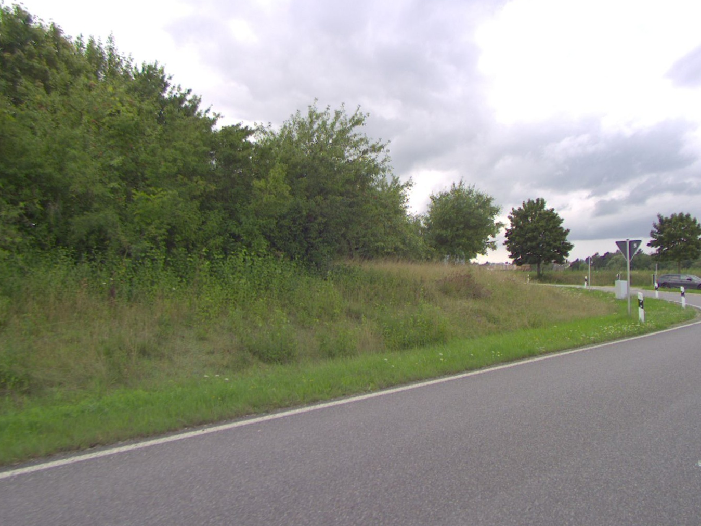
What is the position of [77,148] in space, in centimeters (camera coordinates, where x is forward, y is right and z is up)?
(1344, -729, 295)

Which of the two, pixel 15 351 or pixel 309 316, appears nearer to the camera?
pixel 15 351

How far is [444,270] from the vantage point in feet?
72.2

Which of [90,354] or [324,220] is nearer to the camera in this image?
[90,354]

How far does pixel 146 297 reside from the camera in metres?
10.8

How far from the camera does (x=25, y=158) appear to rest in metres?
11.1

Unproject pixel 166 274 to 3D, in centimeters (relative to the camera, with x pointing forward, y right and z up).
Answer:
(1204, -438, -26)

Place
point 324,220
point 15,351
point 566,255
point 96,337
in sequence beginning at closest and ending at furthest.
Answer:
point 15,351 → point 96,337 → point 324,220 → point 566,255

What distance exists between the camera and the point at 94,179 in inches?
509

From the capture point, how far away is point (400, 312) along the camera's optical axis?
575 inches

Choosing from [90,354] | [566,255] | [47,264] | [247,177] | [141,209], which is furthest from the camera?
[566,255]

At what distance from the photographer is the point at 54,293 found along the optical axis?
9.54 meters

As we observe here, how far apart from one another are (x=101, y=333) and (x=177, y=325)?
5.94 ft

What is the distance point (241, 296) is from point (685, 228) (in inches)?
2550

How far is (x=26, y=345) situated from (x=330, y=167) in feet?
42.7

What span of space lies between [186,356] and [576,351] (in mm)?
7655

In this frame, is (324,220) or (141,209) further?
(324,220)

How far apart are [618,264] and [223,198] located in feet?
213

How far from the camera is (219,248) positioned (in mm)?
14454

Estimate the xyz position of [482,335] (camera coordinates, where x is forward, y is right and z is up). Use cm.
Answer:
(1428, 359, -192)

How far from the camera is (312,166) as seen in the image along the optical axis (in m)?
16.7

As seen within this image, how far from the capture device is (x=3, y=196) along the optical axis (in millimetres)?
10897

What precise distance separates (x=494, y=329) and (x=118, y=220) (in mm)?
10683
